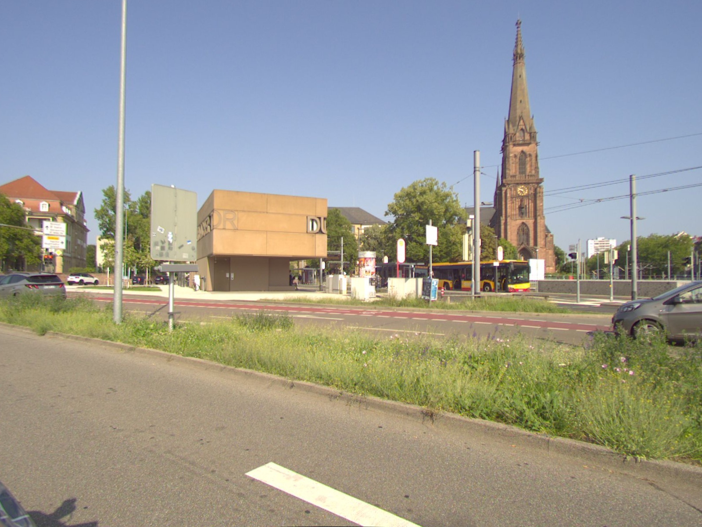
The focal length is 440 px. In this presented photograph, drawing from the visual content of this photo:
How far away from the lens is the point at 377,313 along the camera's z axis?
1694 cm

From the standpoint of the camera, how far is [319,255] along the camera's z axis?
116ft

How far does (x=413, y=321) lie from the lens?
14.4m

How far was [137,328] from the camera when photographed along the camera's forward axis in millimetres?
9341

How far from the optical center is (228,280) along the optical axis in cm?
3581

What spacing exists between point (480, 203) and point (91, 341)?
17.2 m

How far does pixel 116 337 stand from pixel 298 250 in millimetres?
26359

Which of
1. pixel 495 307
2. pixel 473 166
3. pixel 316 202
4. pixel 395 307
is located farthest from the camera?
pixel 316 202

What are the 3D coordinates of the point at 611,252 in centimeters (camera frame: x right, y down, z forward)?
(1645, -67, 2845)

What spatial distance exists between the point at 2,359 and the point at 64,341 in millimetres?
1914

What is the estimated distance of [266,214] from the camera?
3364 cm

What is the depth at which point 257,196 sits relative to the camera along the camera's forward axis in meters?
33.4

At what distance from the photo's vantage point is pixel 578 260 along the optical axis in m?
27.0

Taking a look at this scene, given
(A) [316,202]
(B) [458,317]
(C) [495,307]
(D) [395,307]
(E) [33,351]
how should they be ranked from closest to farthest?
(E) [33,351] → (B) [458,317] → (C) [495,307] → (D) [395,307] → (A) [316,202]

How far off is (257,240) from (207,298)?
5.93m

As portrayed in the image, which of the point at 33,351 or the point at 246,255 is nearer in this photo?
the point at 33,351

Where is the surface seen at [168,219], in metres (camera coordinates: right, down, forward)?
(-4.07, -0.95, 9.56)

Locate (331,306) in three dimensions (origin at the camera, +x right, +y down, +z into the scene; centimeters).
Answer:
(-96, 193, 2026)

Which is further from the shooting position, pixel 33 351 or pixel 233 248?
pixel 233 248

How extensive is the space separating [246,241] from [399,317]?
20178 mm

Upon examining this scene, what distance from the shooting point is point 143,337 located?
861 centimetres

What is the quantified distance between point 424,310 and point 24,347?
13.1 metres

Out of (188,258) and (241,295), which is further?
(241,295)
